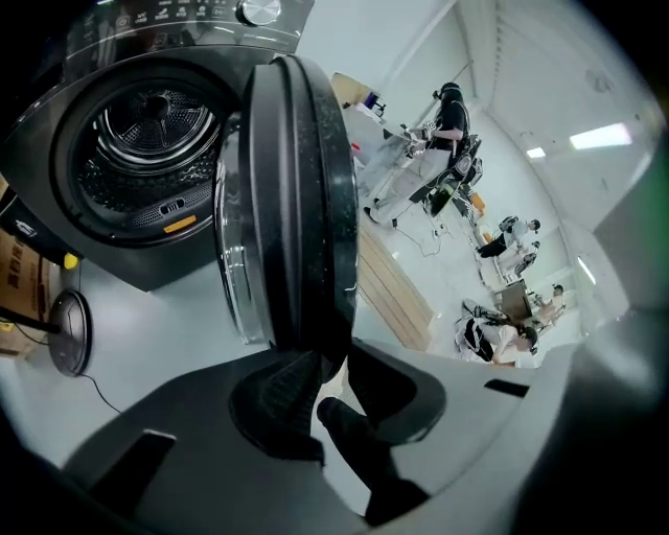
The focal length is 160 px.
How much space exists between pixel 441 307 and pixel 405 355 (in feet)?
6.61

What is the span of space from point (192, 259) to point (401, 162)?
1737mm

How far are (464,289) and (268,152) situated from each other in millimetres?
2894

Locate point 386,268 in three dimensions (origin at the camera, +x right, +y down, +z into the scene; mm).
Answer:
(433, 8, 1258)

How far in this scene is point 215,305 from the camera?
580mm

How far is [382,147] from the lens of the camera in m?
1.03

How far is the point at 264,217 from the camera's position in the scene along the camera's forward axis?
71 mm

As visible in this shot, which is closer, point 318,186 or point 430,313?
point 318,186

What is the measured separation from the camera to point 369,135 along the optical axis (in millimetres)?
1000

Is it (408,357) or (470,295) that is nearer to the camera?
(408,357)

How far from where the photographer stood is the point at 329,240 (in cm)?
7.8

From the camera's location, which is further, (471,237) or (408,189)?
(471,237)

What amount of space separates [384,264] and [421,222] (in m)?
1.50

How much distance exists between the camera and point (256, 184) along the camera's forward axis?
67 millimetres

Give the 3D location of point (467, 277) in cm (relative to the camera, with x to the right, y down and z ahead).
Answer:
(233.1, 18.2, 225.8)

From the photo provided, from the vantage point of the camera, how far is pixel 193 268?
1.798 feet

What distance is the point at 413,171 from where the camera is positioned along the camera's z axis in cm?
122.4

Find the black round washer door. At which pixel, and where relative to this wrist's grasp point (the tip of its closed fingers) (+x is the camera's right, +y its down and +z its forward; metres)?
[297, 188], offset (-0.025, -0.091, -0.041)
